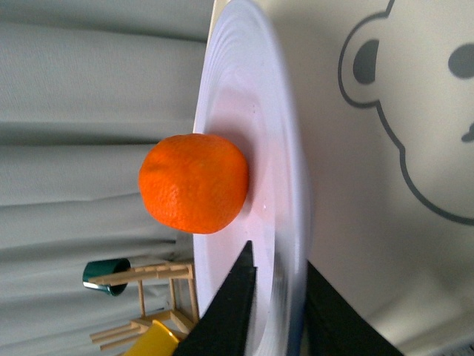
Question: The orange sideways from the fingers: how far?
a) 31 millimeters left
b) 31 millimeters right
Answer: a)

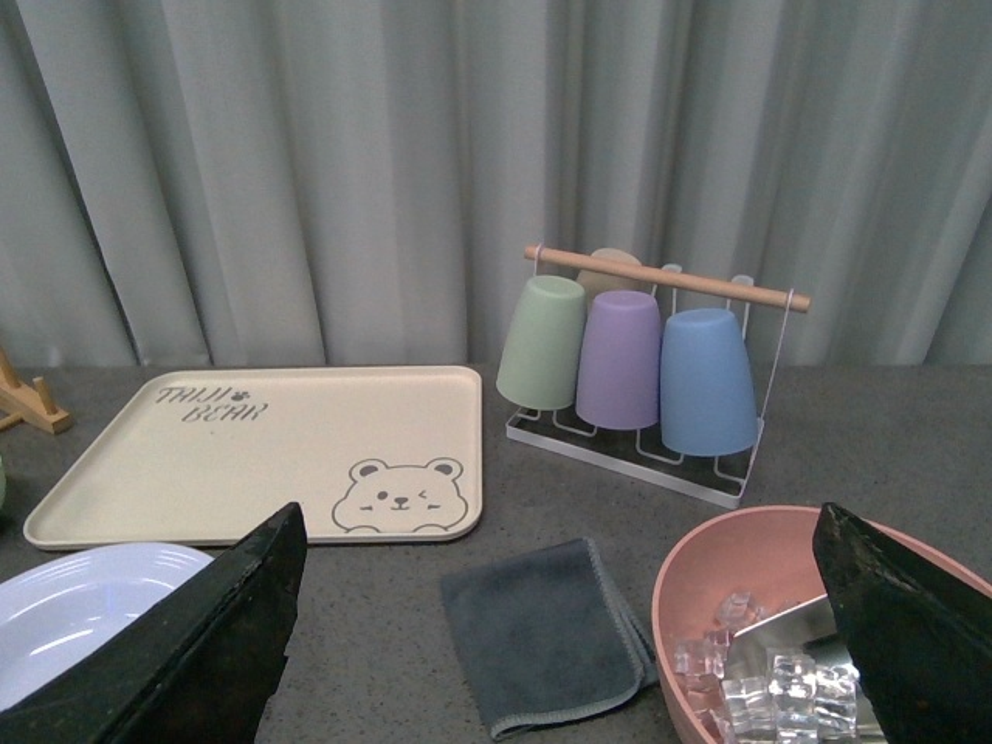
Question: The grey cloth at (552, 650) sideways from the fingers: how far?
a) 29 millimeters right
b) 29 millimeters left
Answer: a)

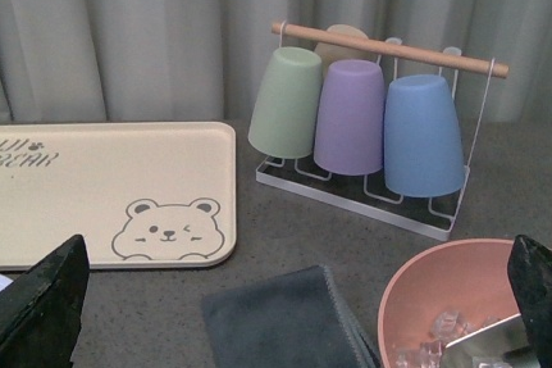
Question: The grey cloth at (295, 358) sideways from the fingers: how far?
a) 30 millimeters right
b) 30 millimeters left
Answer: a)

